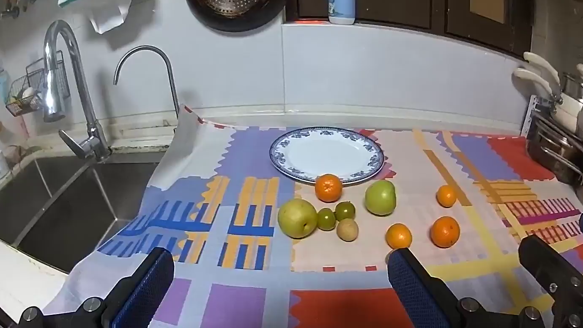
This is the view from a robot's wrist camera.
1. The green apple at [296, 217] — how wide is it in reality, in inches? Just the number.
1.9
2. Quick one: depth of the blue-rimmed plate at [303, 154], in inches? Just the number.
19.7
